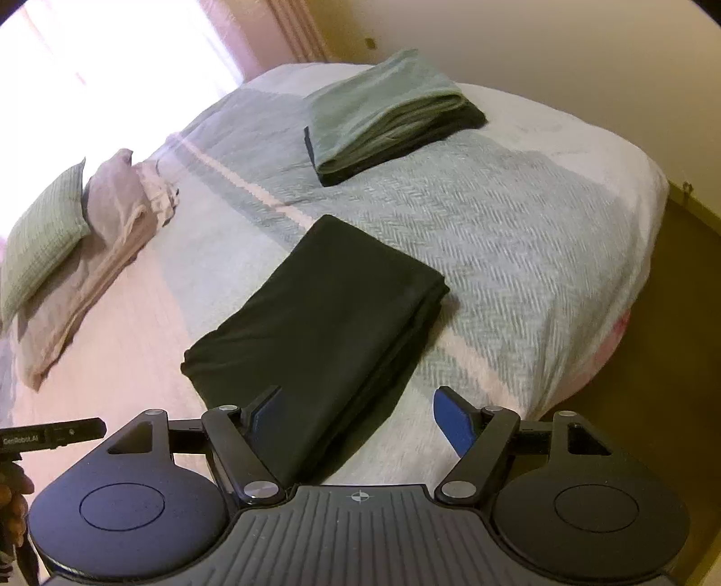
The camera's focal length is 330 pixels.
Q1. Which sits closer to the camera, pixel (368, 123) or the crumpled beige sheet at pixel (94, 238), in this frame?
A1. pixel (368, 123)

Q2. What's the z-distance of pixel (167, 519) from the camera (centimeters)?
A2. 4.5

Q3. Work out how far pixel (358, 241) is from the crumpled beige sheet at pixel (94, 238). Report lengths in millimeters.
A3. 730

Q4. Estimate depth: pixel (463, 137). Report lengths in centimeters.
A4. 50.6

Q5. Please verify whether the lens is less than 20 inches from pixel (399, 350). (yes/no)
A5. Yes.

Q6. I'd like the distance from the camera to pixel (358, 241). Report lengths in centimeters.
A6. 44.5

